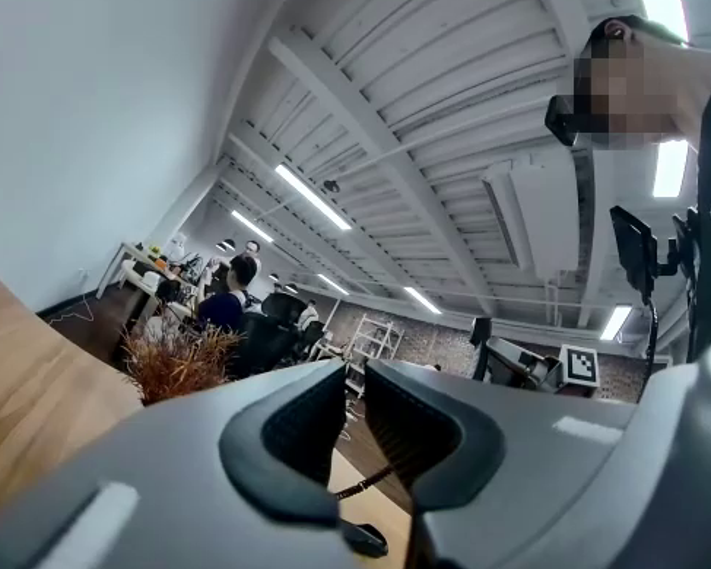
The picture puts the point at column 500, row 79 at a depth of 0.95 m.
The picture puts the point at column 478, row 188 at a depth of 1.98 m.
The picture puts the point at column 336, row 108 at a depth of 1.46 m.
